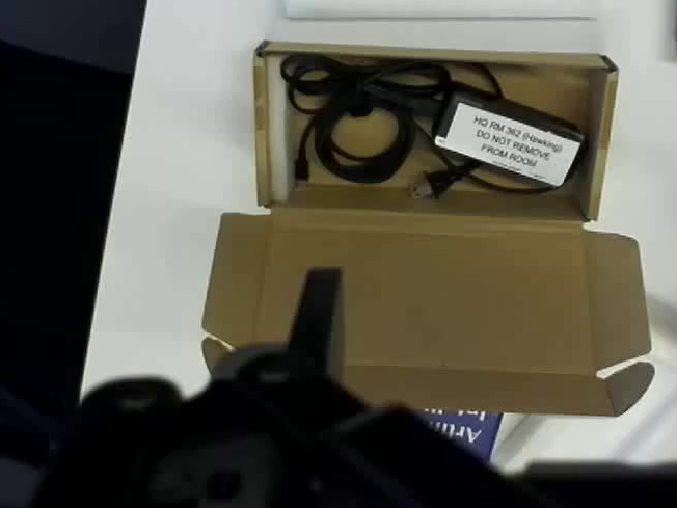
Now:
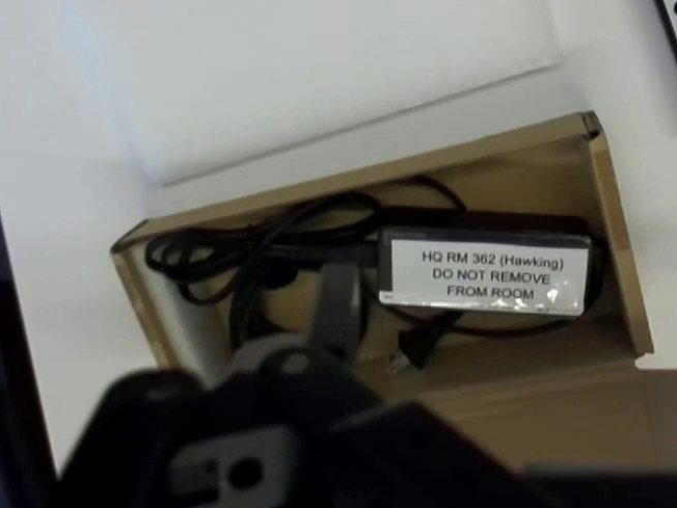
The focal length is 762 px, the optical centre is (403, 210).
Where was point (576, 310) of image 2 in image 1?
[558, 181]
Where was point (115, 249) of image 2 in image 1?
[258, 54]
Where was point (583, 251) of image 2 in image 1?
[576, 144]
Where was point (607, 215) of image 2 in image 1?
[602, 123]
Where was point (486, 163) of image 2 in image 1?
[527, 70]
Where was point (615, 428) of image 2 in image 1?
[564, 259]
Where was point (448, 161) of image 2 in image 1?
[509, 60]
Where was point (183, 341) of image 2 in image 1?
[280, 136]
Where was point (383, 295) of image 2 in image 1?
[438, 139]
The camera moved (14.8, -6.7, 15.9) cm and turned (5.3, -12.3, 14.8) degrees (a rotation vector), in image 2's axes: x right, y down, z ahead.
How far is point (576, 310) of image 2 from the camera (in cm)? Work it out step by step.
Match in image 1: (558, 181)
Lens distortion: small
With the camera's turn undone = (558, 181) rotated by (-5.3, 12.3, -14.8) degrees = (732, 188)
Disparity in x = 732 - 576 = 156 px
Pixels from centre = 732 - 403 = 329 px
Depth = (focal length * move right - pixels from centre * move ahead) / disparity = (762 * 14.8 - 329 * 15.9) / 156 = (11277.6 - 5231.1) / 156 = 6046.5 / 156 = 38.8 cm
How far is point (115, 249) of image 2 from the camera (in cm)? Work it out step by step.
Match in image 1: (258, 54)
Lens distortion: small
With the camera's turn undone = (258, 54) rotated by (-5.3, 12.3, -14.8) degrees = (398, 148)
Disparity in x = 398 - 115 = 283 px
Pixels from centre = 398 - 403 = -5 px
Depth = (focal length * move right - pixels from centre * move ahead) / disparity = (762 * 14.8 - (-5) * 15.9) / 283 = (11277.6 - (-79.5)) / 283 = 11357.1 / 283 = 40.1 cm
